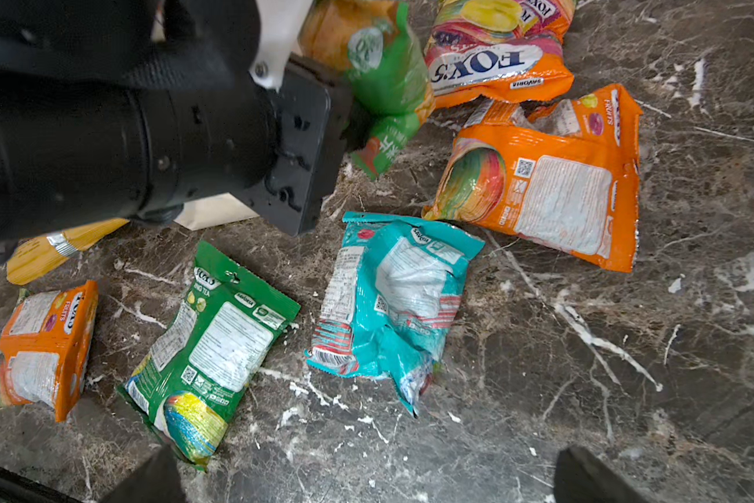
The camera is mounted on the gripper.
Input: i wonder if the orange packet @ 542,180 is wider than 20 cm
Write 1 for yes and 0 for no.
Output: 0
Input: narrower than 24 cm, the slippery teal packet @ 399,272? Write 1 for yes and 0 for no.
Output: 1
Input: Depth to the slippery teal packet @ 399,272, please.
Output: 30.5 cm.
